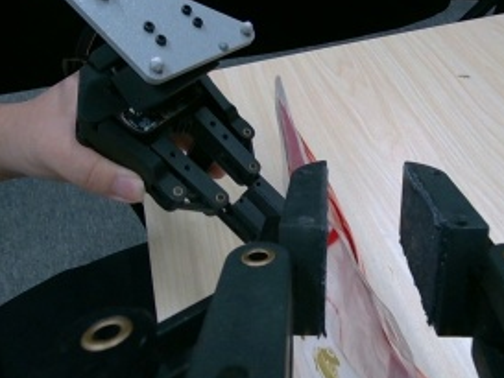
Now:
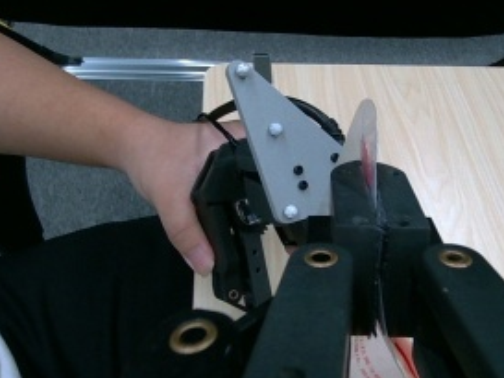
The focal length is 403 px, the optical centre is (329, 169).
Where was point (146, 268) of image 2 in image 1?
[110, 305]
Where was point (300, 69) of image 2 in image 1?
[229, 72]
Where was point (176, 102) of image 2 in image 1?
hidden
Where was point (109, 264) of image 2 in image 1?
[69, 311]
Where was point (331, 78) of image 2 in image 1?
[262, 73]
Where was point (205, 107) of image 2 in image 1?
hidden
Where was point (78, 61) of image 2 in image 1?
hidden
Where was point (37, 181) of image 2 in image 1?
[0, 268]
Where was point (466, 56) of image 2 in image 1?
hidden
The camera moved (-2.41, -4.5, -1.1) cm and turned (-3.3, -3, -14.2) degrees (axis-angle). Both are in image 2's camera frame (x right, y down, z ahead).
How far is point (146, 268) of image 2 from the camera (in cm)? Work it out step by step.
Match in image 1: (110, 305)
Lens distortion: small
Corrected for the turn = (110, 305) rotated by (3.3, 3, 14.2) degrees = (117, 224)
Parallax in y = 224 − 268 = -44 px
Pixels from centre = 224 − 169 = 55 px
Depth = (focal length × move down − pixels from centre × move ahead) / parallax = (403 × (-4.5) − 55 × (-1.1)) / (-44) = (-1813.5 − (-60.5)) / (-44) = -1753 / (-44) = 39.8 cm
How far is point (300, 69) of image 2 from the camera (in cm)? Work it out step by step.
Match in image 1: (229, 72)
Lens distortion: small
Corrected for the turn = (229, 72) rotated by (3.3, 3, 14.2) degrees = (279, 29)
Parallax in y = 29 − 69 = -40 px
Pixels from centre = 29 − 169 = -140 px
Depth = (focal length × move down − pixels from centre × move ahead) / parallax = (403 × (-4.5) − (-140) × (-1.1)) / (-40) = (-1813.5 − 154) / (-40) = -1967.5 / (-40) = 49.2 cm
